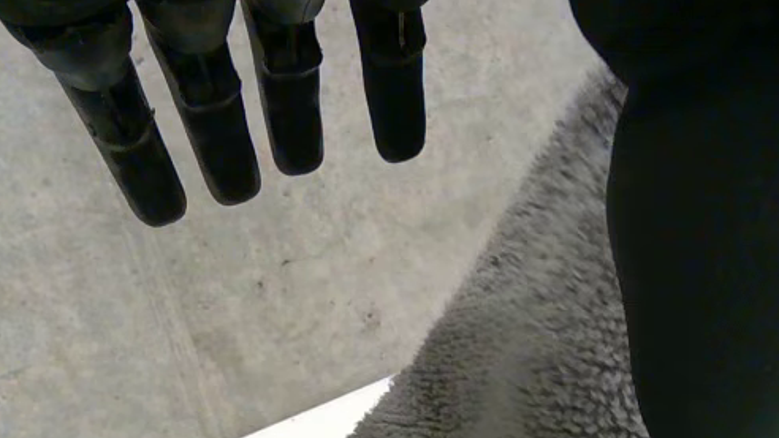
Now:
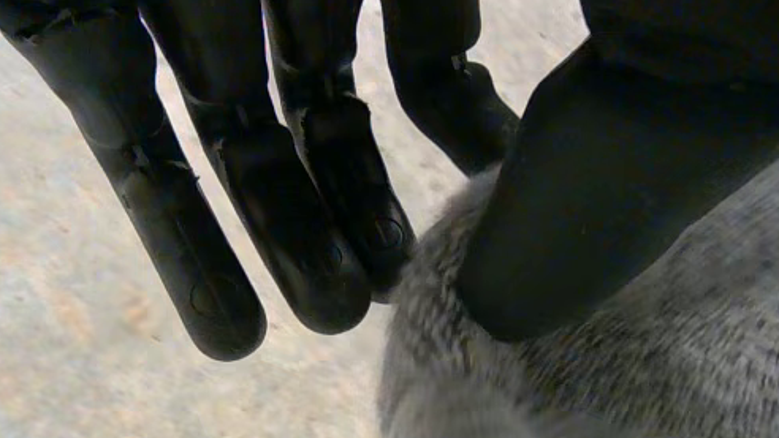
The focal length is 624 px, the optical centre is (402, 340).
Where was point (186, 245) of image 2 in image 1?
moved
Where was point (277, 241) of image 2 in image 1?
moved
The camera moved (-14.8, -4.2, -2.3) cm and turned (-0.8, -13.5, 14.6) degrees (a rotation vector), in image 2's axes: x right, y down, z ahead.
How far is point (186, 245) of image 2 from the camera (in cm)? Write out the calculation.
Match in image 1: it moved, so can't triangulate
Depth by eye ≈ 12.5 cm
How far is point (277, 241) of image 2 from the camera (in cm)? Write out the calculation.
Match in image 1: it moved, so can't triangulate
Depth by eye ≈ 12.8 cm
